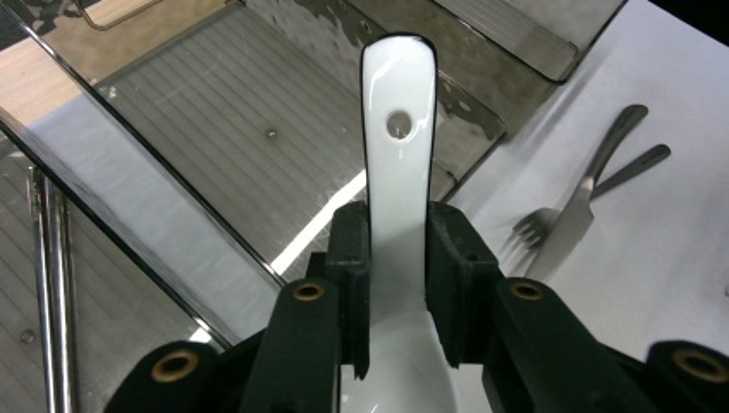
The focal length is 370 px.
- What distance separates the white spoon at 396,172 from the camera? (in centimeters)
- About 8.8 cm
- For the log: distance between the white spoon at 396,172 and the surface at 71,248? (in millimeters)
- About 241 mm
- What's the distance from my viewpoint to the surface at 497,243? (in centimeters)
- About 27.0 cm
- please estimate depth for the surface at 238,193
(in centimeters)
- About 25.9 cm
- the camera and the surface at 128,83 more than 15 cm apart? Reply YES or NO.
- YES
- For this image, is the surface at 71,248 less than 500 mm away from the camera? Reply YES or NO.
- YES
